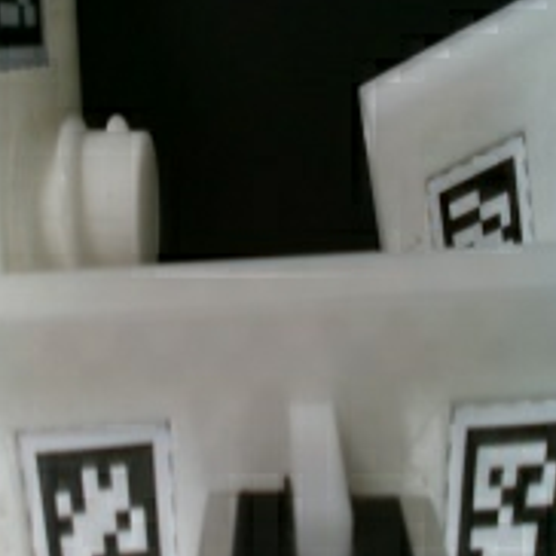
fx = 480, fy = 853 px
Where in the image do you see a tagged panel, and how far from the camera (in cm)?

(273, 349), 7 cm

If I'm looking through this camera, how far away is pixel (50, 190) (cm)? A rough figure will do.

10 cm or so.

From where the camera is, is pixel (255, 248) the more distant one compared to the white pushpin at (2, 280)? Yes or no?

I'd need a view that shows the white pushpin, and this one doesn't.

